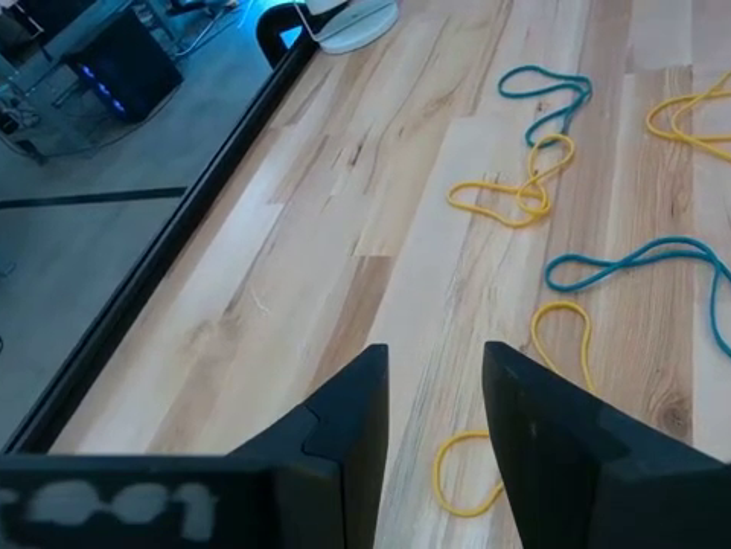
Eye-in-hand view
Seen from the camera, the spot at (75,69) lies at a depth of 9.4 ft.
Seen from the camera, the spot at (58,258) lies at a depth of 8.1 ft.
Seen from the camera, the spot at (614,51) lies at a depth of 1.2 ft.
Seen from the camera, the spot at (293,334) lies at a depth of 1.1 ft.
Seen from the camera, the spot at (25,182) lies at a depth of 10.8 ft.
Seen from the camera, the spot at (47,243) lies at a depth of 8.5 ft.
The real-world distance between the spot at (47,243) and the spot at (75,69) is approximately 3.4 ft.
